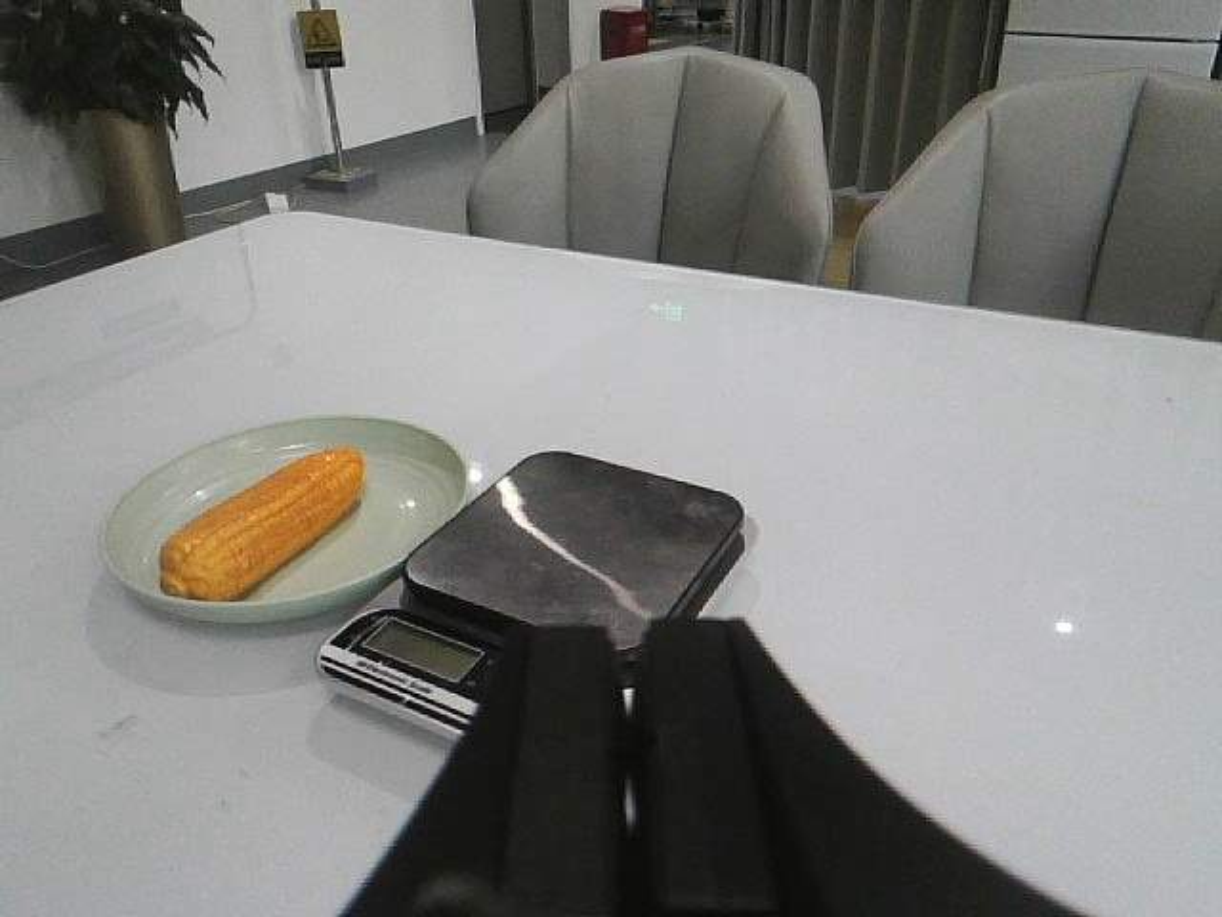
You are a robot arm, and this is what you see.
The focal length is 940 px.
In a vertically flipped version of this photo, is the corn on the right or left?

left

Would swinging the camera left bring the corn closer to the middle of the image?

yes

